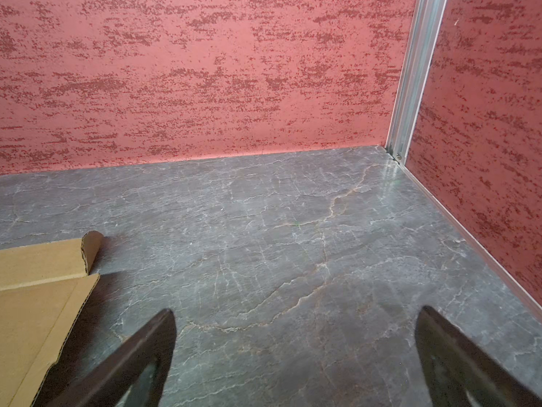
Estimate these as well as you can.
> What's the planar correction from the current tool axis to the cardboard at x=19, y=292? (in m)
Left 0.265 m, down 0.109 m
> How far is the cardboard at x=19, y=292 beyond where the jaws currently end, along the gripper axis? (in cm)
10.9 cm
